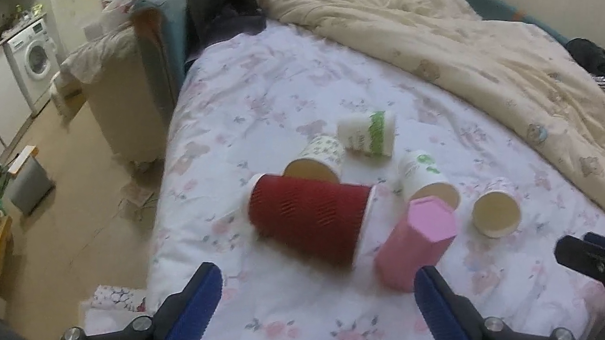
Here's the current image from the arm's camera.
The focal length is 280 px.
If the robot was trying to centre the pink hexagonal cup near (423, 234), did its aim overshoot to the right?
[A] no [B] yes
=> A
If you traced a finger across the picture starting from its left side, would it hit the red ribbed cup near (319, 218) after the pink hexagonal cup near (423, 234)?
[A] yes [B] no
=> B
